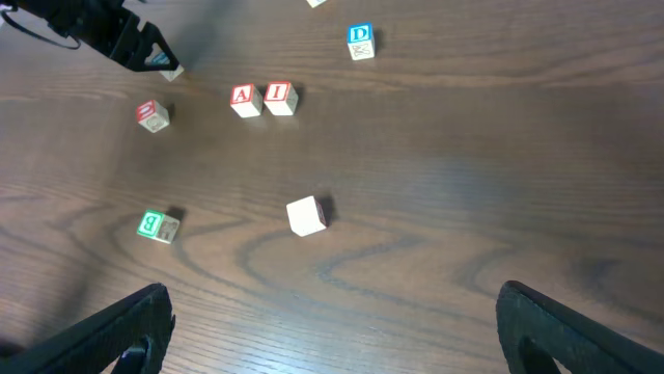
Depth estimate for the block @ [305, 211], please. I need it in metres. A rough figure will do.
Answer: The block @ [305, 211] sits about 0.35 metres away.
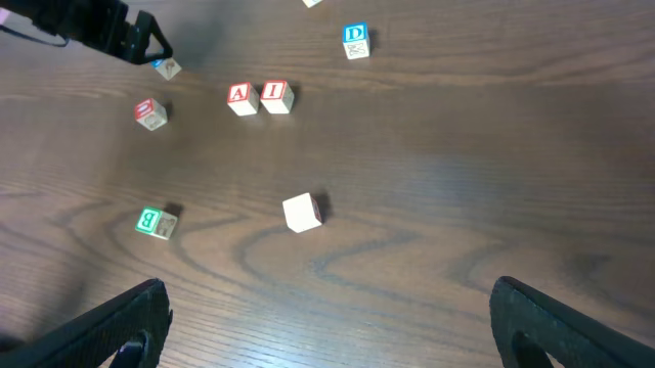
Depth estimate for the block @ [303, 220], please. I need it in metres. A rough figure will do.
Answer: The block @ [303, 220] sits about 0.35 metres away.
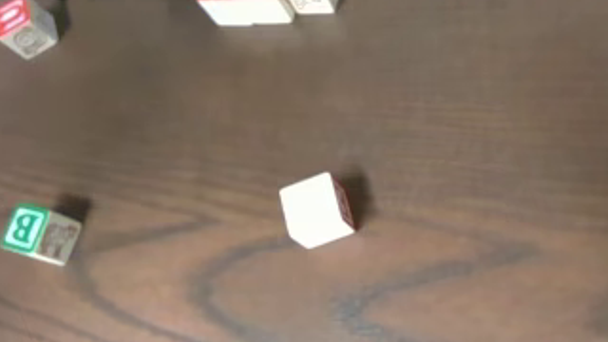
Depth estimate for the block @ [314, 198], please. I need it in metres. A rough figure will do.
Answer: The block @ [314, 198] sits about 0.34 metres away.
